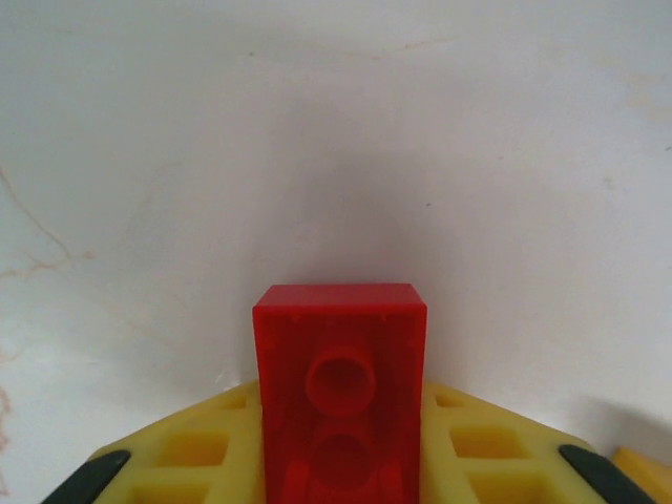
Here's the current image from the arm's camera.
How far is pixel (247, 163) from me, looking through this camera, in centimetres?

9.7 cm

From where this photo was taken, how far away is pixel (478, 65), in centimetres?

9.1 cm

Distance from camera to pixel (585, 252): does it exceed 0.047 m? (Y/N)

Y

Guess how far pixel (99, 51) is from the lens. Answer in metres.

0.096 m

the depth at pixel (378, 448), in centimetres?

7.3 cm

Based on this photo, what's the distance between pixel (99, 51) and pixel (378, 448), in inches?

4.2 in

